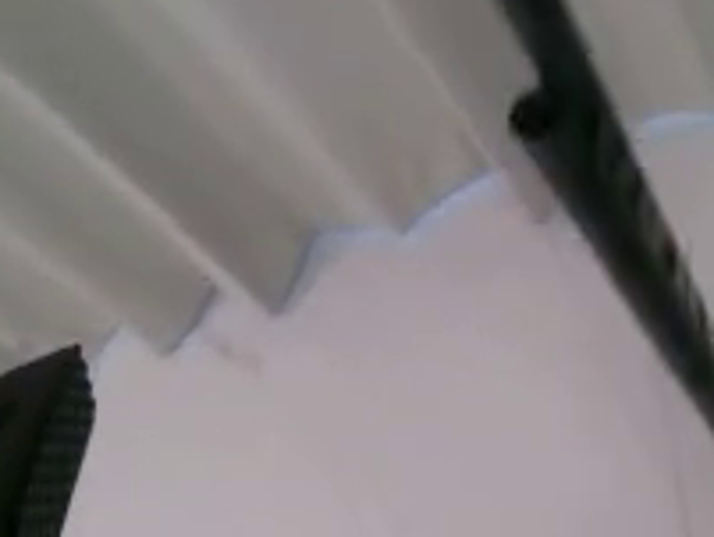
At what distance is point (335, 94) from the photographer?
4.410 feet

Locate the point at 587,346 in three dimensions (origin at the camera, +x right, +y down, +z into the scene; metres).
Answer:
(0.265, 0.091, 1.288)

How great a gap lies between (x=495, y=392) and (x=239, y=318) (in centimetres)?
42.6

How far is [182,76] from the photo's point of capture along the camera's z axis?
1342 millimetres

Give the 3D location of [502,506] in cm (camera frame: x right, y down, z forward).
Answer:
(16.2, 26.1, 122.8)

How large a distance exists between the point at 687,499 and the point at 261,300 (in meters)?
0.640

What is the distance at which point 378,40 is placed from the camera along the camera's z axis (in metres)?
1.278

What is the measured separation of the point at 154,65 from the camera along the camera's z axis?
133.3 cm

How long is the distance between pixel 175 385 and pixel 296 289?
0.701 ft

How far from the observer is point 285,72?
1.312 m

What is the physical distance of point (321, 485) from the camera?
1372mm

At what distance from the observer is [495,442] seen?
1280 mm

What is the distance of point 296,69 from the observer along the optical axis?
4.298ft

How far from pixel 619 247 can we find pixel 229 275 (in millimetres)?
1105

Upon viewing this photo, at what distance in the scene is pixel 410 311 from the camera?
4.763ft

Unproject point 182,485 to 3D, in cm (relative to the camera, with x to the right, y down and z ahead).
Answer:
(-21.9, 28.3, 148.1)
